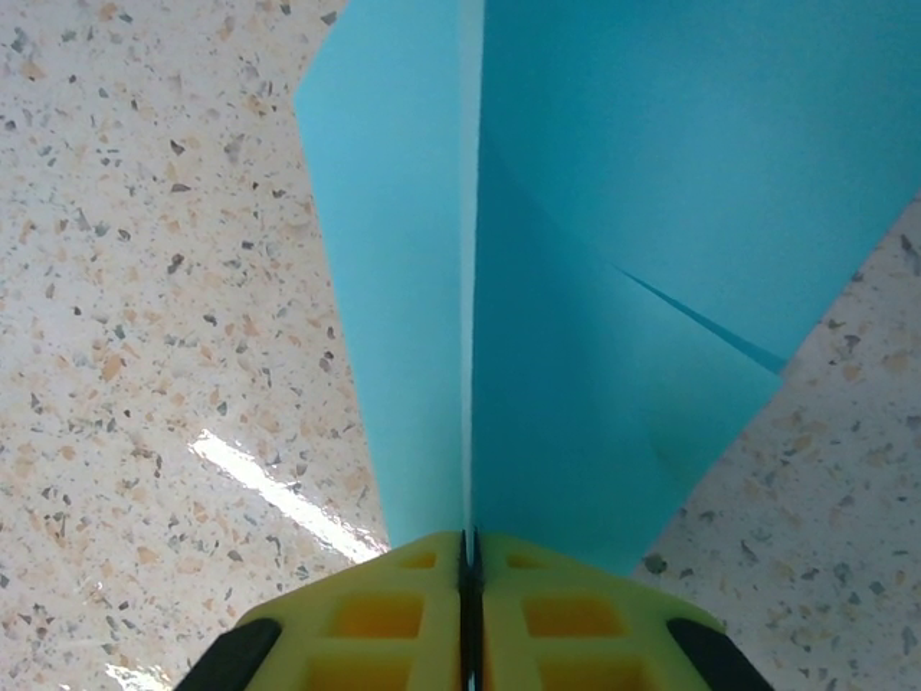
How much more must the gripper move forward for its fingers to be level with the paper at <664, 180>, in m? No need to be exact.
About 0.03 m
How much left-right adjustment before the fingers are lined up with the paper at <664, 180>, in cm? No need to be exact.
Right: 3 cm
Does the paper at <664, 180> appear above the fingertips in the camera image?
Yes
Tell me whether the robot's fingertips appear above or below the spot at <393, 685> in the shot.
Above
